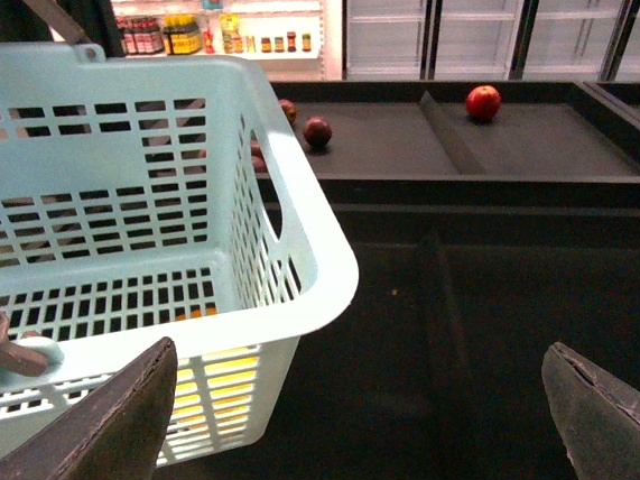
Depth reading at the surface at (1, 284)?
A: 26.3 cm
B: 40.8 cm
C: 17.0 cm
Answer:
B
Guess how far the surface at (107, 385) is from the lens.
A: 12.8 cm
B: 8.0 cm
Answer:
B
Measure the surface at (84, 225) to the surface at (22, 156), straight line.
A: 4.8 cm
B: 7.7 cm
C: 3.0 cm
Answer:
B
